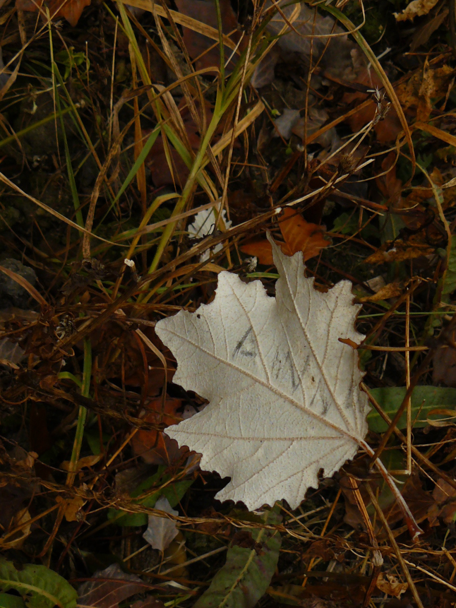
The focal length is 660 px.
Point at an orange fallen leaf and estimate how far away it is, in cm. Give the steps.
Pixel: (292, 239)
Edges: (243, 251), (323, 230)
Size in the image = √((323 − 243)² + (251 − 230)²) = 83 px
Real size ≈ 2.7 cm
Depth = focal length × real size / size in the image = 660 × 2.7 / 83 = 21.5 cm
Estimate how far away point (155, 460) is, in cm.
21.4
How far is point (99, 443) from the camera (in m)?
0.214
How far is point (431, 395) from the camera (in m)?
0.216
